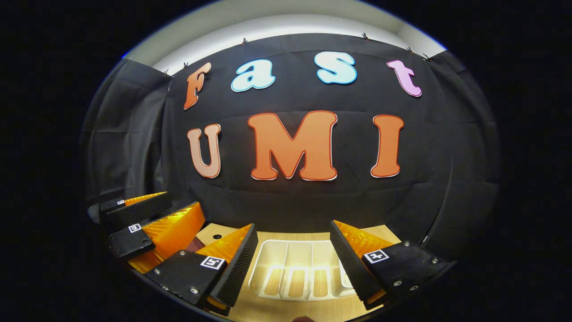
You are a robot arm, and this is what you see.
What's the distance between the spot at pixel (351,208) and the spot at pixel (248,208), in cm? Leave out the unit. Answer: 51.2
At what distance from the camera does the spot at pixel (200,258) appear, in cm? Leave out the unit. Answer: 6.4
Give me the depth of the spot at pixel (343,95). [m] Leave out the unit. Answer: 0.490
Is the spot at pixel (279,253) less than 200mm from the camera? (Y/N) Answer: N
